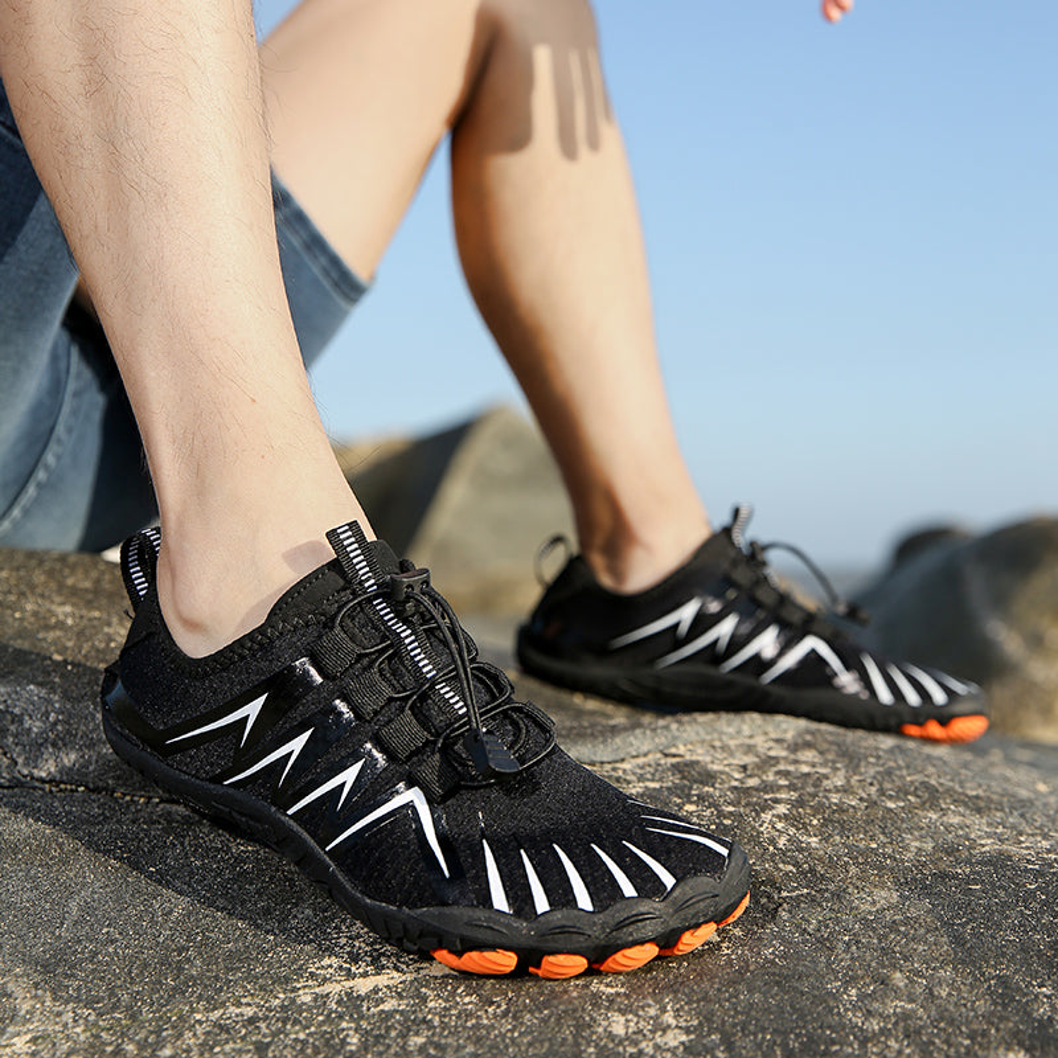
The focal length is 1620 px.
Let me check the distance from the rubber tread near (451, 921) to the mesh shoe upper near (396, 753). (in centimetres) Somewhere around 7.0 centimetres.
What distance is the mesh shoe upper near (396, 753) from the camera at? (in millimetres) 597 millimetres from the camera.
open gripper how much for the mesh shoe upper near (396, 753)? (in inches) Maybe 4.1 inches.
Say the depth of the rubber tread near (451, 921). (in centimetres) The rubber tread near (451, 921) sits about 55.6 centimetres away.
